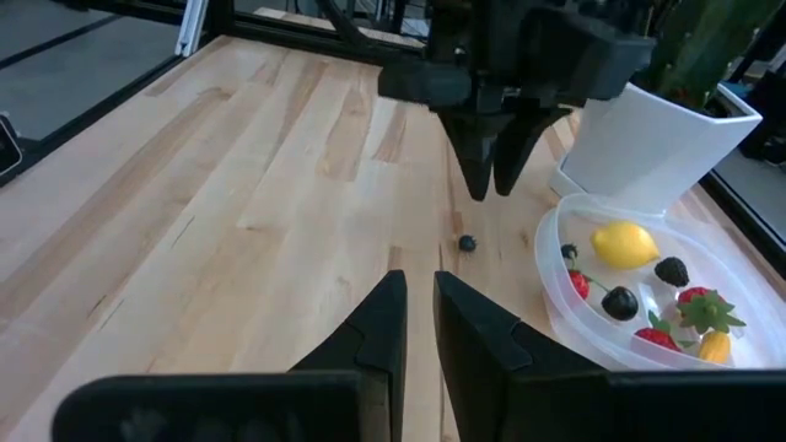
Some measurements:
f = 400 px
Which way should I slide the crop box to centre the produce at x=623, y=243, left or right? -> right
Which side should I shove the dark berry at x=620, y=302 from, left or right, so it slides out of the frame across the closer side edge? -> left
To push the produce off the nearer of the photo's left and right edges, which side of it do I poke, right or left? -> left
